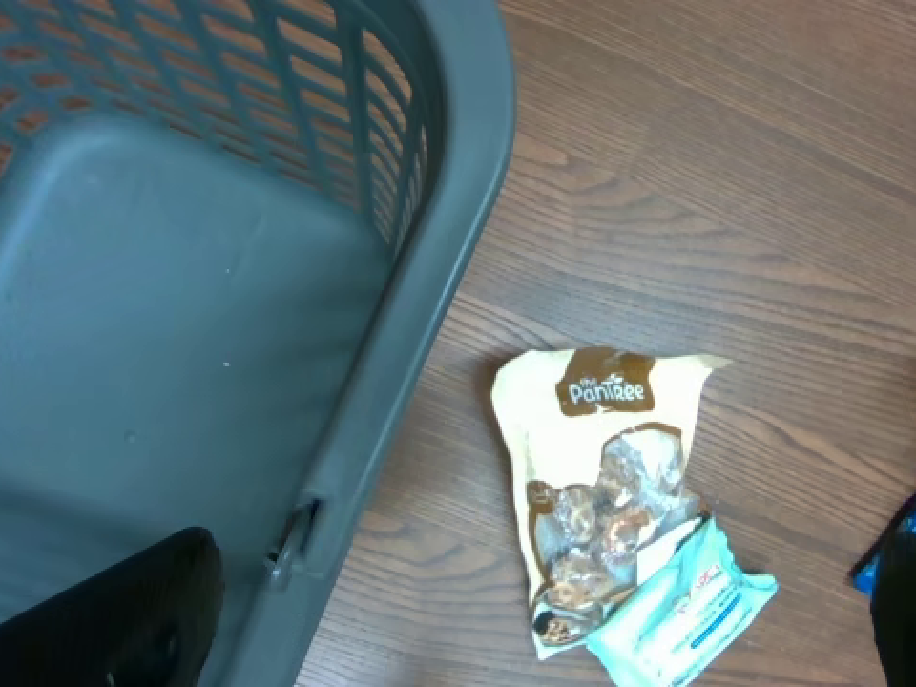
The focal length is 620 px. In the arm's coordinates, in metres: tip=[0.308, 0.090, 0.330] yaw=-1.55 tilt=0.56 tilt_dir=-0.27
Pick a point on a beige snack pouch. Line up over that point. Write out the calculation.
Beige snack pouch: pixel (594, 403)
Spot straight below the gripper: (450, 429)
Error right in the picture ≈ 0.089 m
Error up in the picture ≈ 0.019 m
Picture right, in the arm's axes = (cos(yaw), sin(yaw)) = (cos(-1.55), sin(-1.55)) = (0.021, -1.000)
Picture up, in the arm's axes = (-sin(yaw), cos(yaw)) = (1.000, 0.021)
Move = error right × picture right + error up × picture up = 0.089 × (0.021, -1.000) + 0.019 × (1.000, 0.021) = (0.021, -0.089) m
Target = tip + move = (0.308, 0.090) + (0.021, -0.089) = (0.329, 0.001) m
Distance to move = √(0.021² + (-0.089)²) = 0.091 m
Lined up before moving (within 0.02 m)? 0.091 ≥ 0.02, so no
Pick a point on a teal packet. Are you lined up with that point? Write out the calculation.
Teal packet: pixel (695, 603)
Spot straight below the gripper: (450, 429)
Error right in the picture ≈ 0.162 m
Error up in the picture ≈ -0.113 m
Picture right, in the arm's axes = (cos(yaw), sin(yaw)) = (cos(-1.55), sin(-1.55)) = (0.021, -1.000)
Picture up, in the arm's axes = (-sin(yaw), cos(yaw)) = (1.000, 0.021)
Move = error right × picture right + error up × picture up = 0.162 × (0.021, -1.000) + (-0.113) × (1.000, 0.021) = (-0.110, -0.164) m
Target = tip + move = (0.308, 0.090) + (-0.110, -0.164) = (0.198, -0.074) m
Distance to move = √((-0.110)² + (-0.164)²) = 0.197 m
Lined up (within 0.02 m)? 0.197 ≥ 0.02, so no
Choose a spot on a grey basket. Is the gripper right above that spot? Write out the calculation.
Grey basket: pixel (216, 163)
Spot straight below the gripper: (450, 429)
Error right in the picture ≈ -0.152 m
Error up in the picture ≈ 0.168 m
Picture right, in the arm's axes = (cos(yaw), sin(yaw)) = (cos(-1.55), sin(-1.55)) = (0.021, -1.000)
Picture up, in the arm's axes = (-sin(yaw), cos(yaw)) = (1.000, 0.021)
Move = error right × picture right + error up × picture up = -0.152 × (0.021, -1.000) + 0.168 × (1.000, 0.021) = (0.165, 0.156) m
Target = tip + move = (0.308, 0.090) + (0.165, 0.156) = (0.473, 0.246) m
Distance to move = √(0.165² + 0.156²) = 0.227 m
Lined up (within 0.02 m)? 0.227 ≥ 0.02, so no
